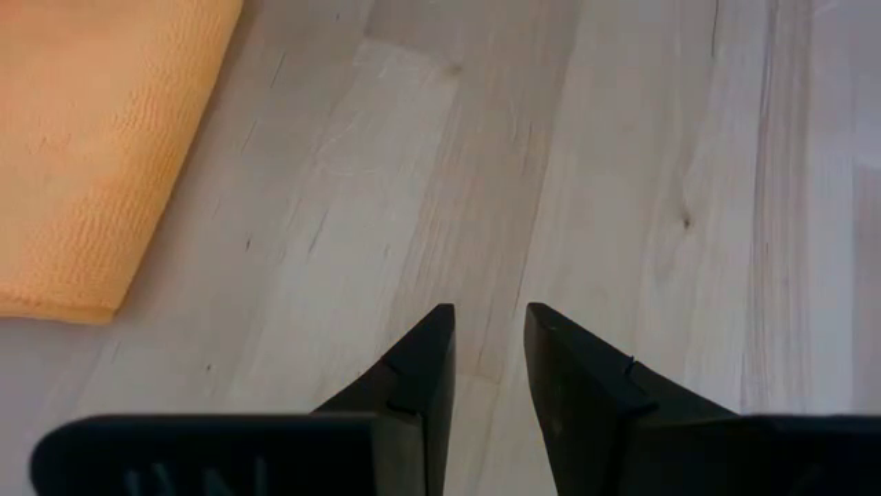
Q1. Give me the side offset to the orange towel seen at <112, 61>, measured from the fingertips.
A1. left: 14.8 centimetres

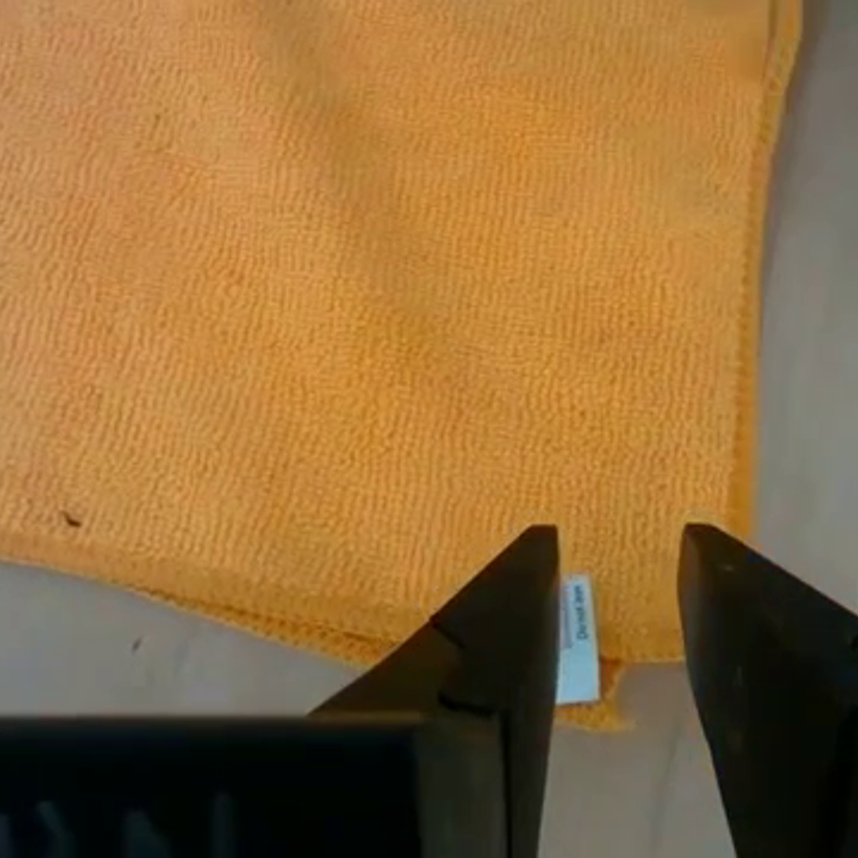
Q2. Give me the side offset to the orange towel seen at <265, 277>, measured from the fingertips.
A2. left: 7.1 centimetres

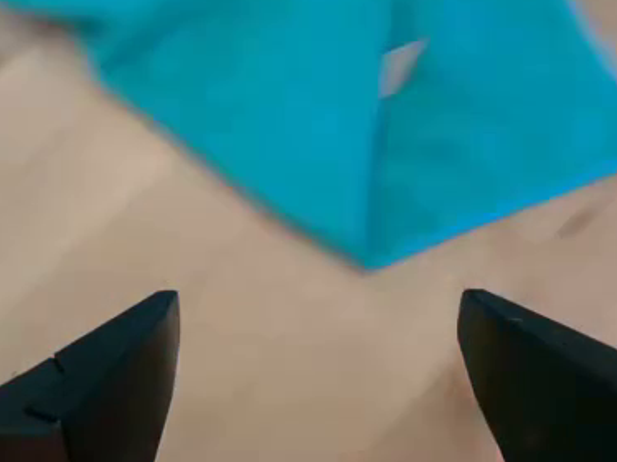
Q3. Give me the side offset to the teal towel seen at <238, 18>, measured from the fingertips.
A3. left: 2.3 centimetres

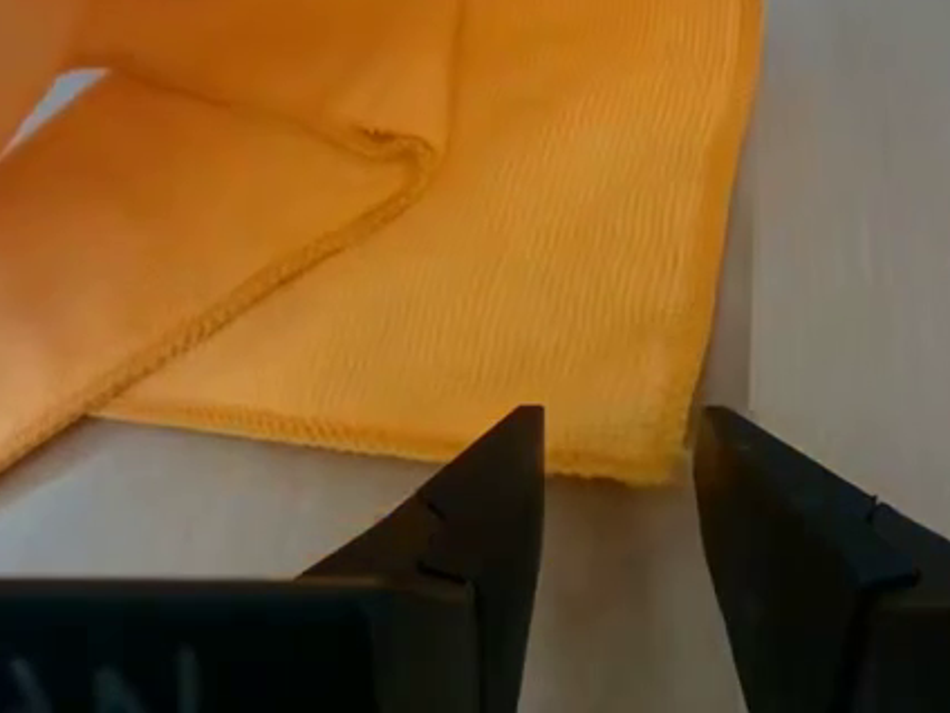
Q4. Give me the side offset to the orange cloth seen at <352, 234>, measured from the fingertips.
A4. left: 5.6 centimetres

